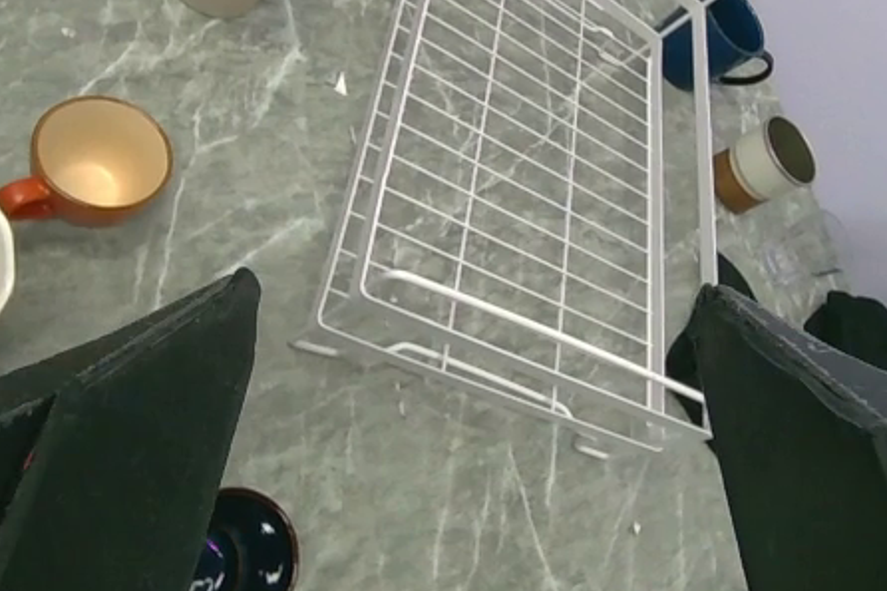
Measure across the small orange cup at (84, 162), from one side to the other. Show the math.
True size ~ 6.6 cm
Opposite edges: (79, 223), (91, 96)
Size in pixels = sqrt((91 - 79)**2 + (223 - 96)**2) = 128 px
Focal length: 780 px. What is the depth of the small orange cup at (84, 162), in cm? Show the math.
Distance = focal length * true size / size in pixels = 780 * 6.6 / 128 = 40.2 cm
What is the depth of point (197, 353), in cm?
12.1
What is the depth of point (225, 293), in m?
0.135
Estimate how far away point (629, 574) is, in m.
0.544
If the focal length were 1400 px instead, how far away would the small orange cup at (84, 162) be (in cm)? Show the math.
Distance = focal length * true size / size in pixels = 1400 * 6.6 / 128 = 72.2 cm
